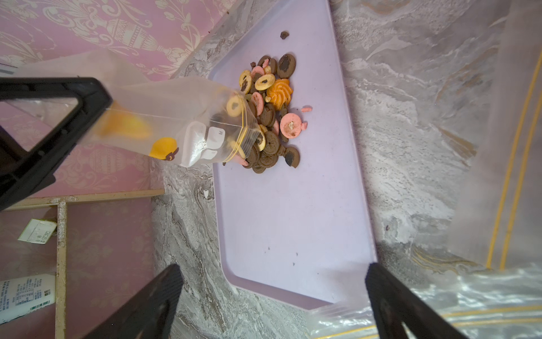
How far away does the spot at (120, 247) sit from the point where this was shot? around 63.7 cm
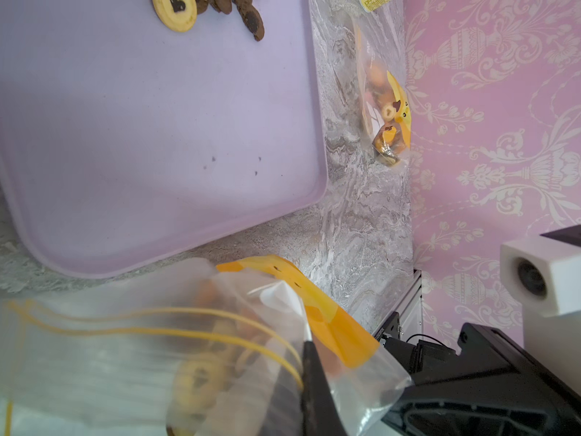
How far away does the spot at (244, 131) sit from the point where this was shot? around 23.1 cm
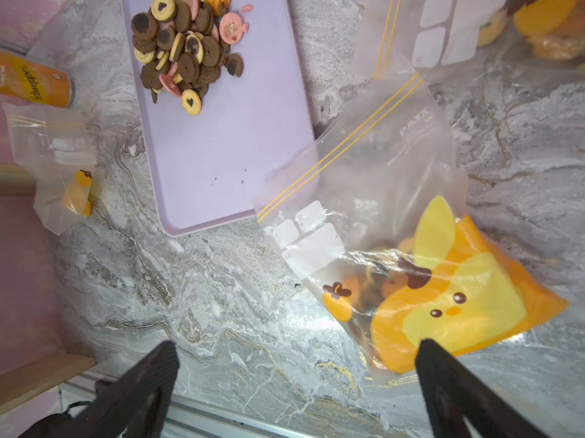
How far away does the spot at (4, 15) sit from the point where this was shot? around 53.3 cm
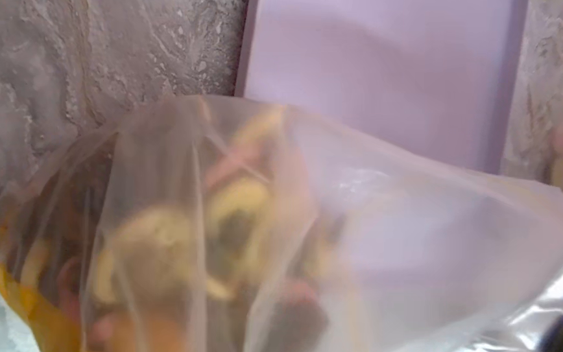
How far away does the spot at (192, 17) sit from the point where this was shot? around 18.4 cm
